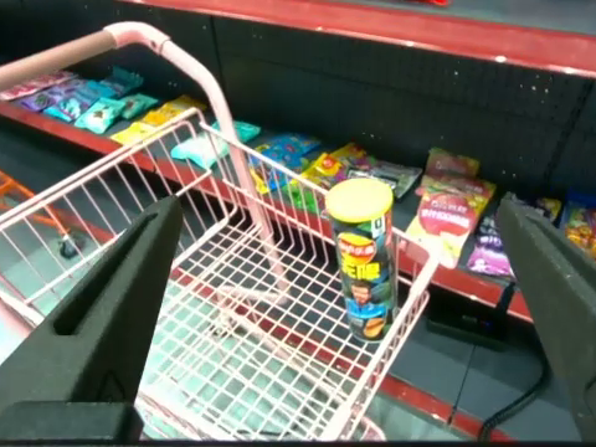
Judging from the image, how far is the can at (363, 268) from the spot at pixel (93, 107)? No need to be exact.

About 106 centimetres.

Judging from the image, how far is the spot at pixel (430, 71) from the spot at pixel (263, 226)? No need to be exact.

About 47 centimetres.

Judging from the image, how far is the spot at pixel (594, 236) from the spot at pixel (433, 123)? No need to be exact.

About 38 centimetres.

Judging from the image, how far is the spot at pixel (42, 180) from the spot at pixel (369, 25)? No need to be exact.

About 164 centimetres.

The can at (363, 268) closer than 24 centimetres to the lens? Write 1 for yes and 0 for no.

0

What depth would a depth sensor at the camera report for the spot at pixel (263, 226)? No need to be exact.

About 72 centimetres.

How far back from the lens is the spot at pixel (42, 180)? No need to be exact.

About 170 centimetres.

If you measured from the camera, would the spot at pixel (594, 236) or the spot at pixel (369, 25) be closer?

The spot at pixel (369, 25).

